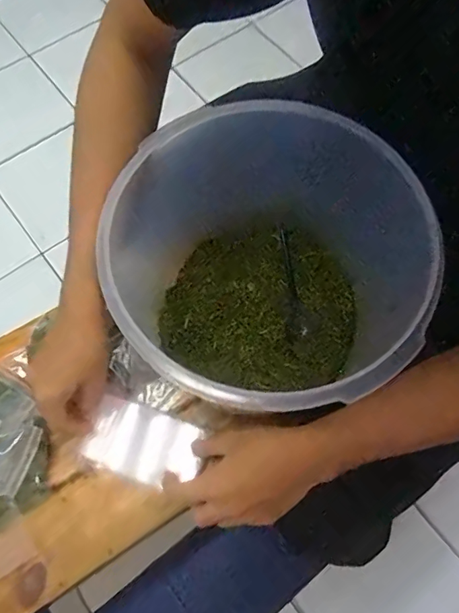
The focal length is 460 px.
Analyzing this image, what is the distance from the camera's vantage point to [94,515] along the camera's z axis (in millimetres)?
504

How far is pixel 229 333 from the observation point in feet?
1.80

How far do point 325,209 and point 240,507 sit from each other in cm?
34.0

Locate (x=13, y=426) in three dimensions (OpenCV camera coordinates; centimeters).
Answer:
(-23.6, 13.2, 50.7)

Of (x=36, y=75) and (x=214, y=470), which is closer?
(x=214, y=470)

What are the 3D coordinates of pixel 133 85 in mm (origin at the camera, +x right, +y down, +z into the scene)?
(-86, -199, 417)

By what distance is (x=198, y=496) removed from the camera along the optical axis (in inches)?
17.49

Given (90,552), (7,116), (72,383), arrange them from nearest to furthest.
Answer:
1. (72,383)
2. (90,552)
3. (7,116)

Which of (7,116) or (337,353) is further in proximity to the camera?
(7,116)

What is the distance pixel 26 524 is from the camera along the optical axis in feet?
1.62

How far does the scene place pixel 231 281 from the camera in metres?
0.56

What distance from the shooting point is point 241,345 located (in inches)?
21.35

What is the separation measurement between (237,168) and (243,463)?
1.080 feet

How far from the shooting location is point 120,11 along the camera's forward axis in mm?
382

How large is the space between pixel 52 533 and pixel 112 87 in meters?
0.45

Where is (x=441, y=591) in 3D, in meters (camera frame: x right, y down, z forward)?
(0.437, 0.586, 0.954)

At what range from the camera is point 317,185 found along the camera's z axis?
21.55 inches

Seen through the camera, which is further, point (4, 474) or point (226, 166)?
point (226, 166)

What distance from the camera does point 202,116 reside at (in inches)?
15.87

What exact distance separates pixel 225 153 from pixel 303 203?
0.11 m

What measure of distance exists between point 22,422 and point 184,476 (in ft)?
0.62

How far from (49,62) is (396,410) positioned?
5.137ft

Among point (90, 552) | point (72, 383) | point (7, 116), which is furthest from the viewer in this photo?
point (7, 116)
